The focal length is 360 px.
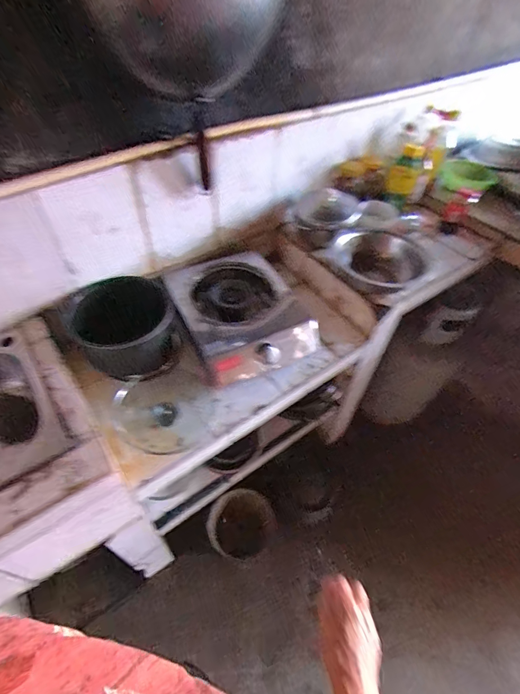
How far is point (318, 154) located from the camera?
3.212 ft

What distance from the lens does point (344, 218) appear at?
0.986 meters

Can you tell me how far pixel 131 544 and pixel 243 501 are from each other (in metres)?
0.455

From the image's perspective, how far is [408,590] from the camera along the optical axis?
1186mm

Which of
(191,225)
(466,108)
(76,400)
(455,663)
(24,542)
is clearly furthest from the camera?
(466,108)

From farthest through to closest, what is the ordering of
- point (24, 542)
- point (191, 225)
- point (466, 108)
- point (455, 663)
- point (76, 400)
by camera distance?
point (466, 108) → point (455, 663) → point (191, 225) → point (76, 400) → point (24, 542)

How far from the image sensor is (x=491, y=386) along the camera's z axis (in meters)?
1.339

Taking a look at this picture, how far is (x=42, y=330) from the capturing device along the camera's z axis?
83.1cm

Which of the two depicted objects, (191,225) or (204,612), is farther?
(204,612)

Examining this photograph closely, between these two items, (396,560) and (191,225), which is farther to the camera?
(396,560)

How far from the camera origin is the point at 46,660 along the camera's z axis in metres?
0.238

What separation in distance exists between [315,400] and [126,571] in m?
0.828

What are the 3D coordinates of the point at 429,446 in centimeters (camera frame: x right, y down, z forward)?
(67.2, 39.5, 142.8)

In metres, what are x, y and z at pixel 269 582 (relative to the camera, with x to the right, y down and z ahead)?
(0.032, 0.778, 1.187)

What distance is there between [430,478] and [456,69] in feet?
4.628

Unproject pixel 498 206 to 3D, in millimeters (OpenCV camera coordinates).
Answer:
(810, -477, 1222)

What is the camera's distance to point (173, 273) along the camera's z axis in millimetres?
999

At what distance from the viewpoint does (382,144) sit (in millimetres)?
1127

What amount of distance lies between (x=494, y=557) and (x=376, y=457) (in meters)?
0.485

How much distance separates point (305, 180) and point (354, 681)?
3.517 feet

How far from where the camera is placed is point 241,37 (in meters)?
0.647

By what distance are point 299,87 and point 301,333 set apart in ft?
1.998

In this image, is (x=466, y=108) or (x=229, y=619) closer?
(x=229, y=619)
